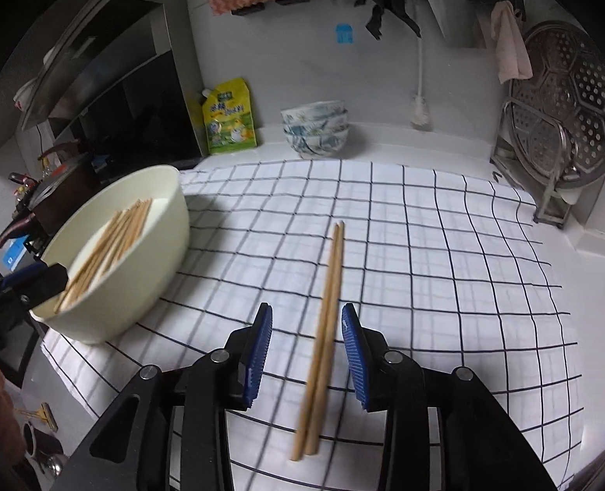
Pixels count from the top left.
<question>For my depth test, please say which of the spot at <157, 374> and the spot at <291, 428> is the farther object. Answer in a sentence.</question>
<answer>The spot at <291, 428> is the more distant one.</answer>
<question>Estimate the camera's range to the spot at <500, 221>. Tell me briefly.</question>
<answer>Somewhere near 0.252 m.</answer>
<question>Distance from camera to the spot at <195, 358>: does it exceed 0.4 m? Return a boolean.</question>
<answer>false</answer>
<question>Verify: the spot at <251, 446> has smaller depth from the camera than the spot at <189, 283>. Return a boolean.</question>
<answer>true</answer>
